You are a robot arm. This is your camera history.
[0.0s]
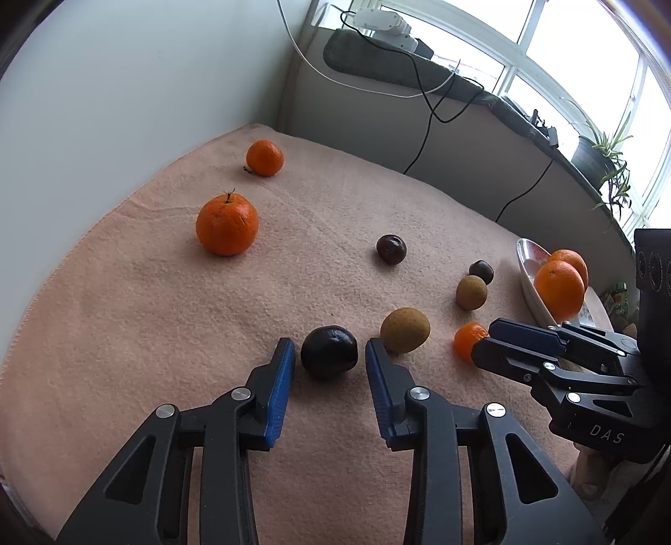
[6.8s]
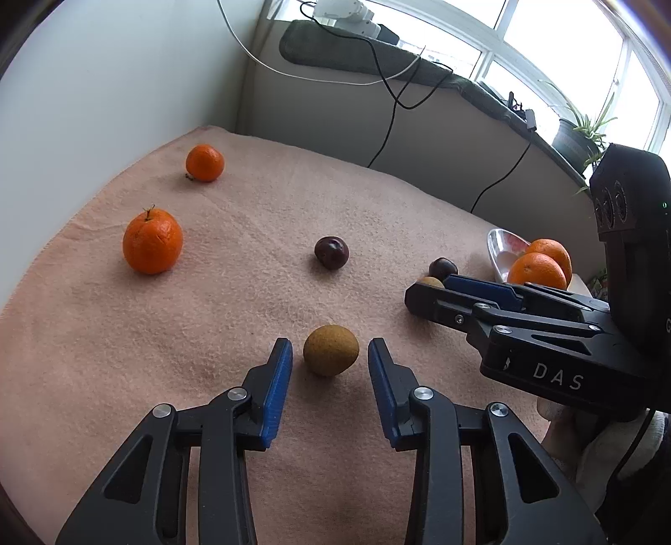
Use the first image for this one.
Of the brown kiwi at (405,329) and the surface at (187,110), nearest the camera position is the brown kiwi at (405,329).
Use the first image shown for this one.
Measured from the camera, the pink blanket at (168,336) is 10.7 centimetres away.
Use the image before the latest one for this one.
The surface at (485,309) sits 19.5 centimetres from the camera.
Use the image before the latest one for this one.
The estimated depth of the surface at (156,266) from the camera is 12.8 centimetres.
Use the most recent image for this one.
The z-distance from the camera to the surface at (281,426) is 10.2 centimetres.
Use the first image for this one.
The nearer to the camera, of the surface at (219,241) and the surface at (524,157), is the surface at (219,241).
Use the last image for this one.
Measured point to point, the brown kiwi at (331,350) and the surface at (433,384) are 7.3 centimetres apart.
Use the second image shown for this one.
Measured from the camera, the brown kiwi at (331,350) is 11.2 centimetres away.
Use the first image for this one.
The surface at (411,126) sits 38.8 centimetres from the camera.
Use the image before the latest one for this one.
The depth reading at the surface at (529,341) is 12.7 centimetres.
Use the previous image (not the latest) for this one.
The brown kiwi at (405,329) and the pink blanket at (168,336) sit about 12.0 centimetres from each other.
